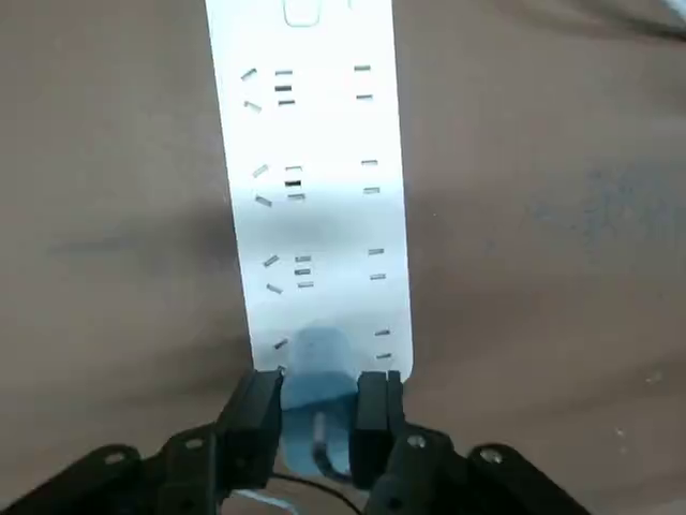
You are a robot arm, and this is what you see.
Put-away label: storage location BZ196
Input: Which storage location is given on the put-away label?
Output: BZ196
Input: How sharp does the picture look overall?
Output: Soft and slightly blurry
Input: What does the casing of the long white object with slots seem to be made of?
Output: It seems to be made of smooth white plastic.
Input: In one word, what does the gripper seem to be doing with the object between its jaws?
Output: Plugging
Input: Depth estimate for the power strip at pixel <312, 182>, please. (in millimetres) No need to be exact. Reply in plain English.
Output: I'd estimate 192 millimetres.
